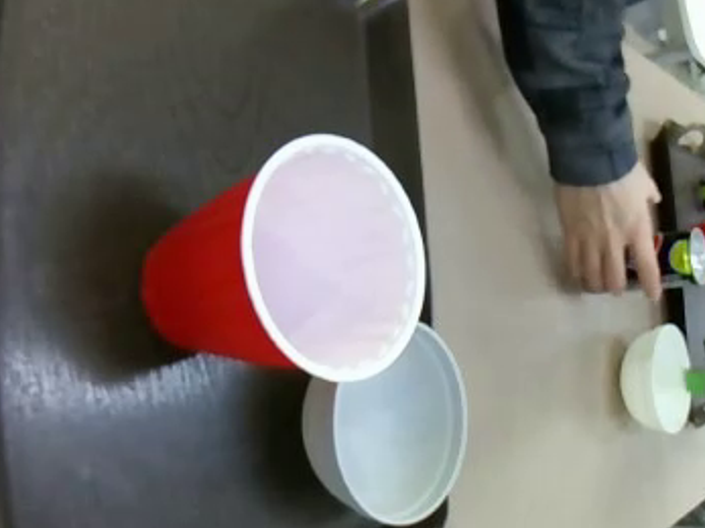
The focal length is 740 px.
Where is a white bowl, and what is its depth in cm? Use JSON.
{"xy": [385, 435], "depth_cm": 44.4}
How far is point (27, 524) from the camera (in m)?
0.291
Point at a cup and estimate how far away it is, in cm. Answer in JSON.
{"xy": [299, 271], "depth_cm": 34.6}
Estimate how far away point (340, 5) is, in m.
0.458
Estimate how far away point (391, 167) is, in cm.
48.0
